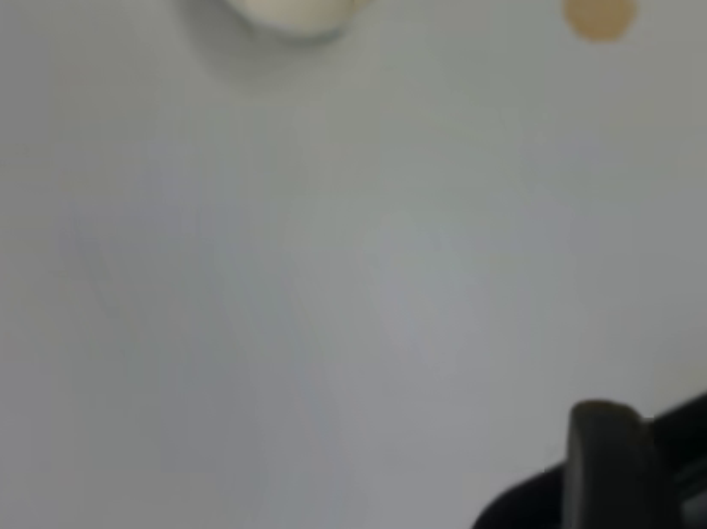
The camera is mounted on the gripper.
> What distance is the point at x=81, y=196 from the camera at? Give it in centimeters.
56.2
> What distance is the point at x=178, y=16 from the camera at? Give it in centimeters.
57.1
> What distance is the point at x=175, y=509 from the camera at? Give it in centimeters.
55.8
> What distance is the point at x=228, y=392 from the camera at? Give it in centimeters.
56.4
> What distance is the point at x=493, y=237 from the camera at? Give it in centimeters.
58.1
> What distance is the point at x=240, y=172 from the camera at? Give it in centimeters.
57.0
